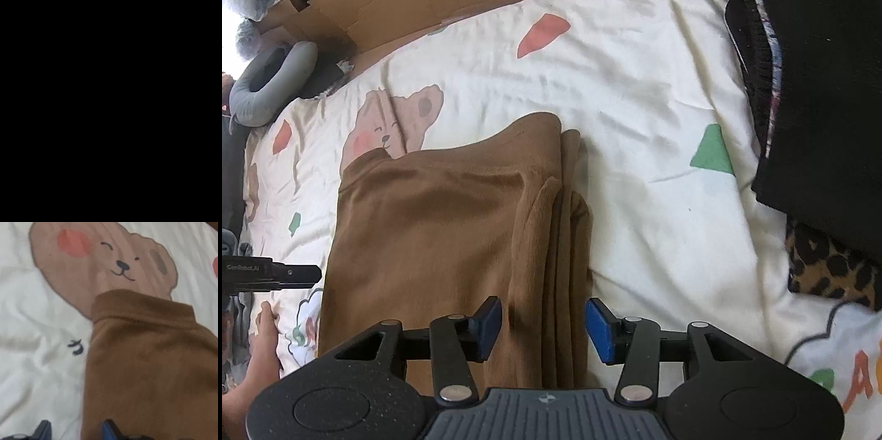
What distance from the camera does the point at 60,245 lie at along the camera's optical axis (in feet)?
0.754

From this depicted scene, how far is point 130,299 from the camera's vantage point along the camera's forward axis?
8.59 inches

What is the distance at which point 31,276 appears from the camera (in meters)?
0.203

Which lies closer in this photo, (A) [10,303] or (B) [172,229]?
(A) [10,303]

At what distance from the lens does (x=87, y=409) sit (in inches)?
6.83

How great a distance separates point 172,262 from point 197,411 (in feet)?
0.636

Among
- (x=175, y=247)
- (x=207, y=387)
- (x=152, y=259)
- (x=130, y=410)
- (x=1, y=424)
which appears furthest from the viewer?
(x=175, y=247)

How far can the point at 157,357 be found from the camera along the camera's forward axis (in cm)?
21.6

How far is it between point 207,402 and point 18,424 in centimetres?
19.3

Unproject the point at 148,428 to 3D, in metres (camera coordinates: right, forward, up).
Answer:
(0.034, 0.179, -0.079)

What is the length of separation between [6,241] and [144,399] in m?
0.198

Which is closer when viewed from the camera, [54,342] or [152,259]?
[54,342]

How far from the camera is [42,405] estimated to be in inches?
6.61

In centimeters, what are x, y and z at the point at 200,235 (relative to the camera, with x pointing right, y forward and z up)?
(17.0, 38.2, 17.8)

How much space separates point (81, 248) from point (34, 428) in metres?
0.183

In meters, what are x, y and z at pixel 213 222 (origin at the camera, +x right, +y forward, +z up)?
(0.227, 0.429, 0.237)

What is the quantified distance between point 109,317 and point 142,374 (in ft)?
0.188

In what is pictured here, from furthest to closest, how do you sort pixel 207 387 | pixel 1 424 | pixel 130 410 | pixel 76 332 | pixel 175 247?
pixel 175 247 > pixel 207 387 > pixel 76 332 > pixel 130 410 > pixel 1 424

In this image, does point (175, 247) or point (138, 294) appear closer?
point (138, 294)

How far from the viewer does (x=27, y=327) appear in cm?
18.4

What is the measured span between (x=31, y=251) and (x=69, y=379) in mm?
130

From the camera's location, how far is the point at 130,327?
0.210 metres

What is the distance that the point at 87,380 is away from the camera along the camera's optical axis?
0.606 ft
